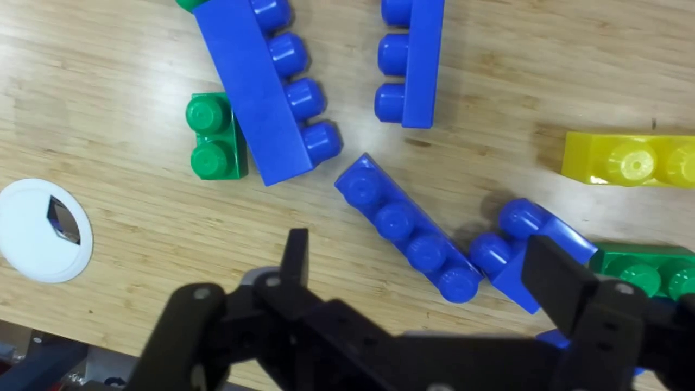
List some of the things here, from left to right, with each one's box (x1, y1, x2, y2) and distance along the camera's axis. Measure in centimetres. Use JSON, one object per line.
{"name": "white cable grommet", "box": [0, 179, 93, 283], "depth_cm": 34.1}
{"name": "green toy block", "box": [186, 93, 248, 180], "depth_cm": 27.1}
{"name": "blue toy block", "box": [193, 0, 342, 186], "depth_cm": 26.1}
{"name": "blue toy block", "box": [334, 154, 484, 303], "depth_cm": 26.1}
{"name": "blue toy block", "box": [375, 0, 445, 129], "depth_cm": 24.9}
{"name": "blue toy block", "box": [470, 198, 598, 314], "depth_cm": 27.3}
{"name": "yellow toy block", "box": [561, 132, 695, 188], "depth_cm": 22.5}
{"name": "green toy block", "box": [589, 243, 695, 300], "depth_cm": 26.6}

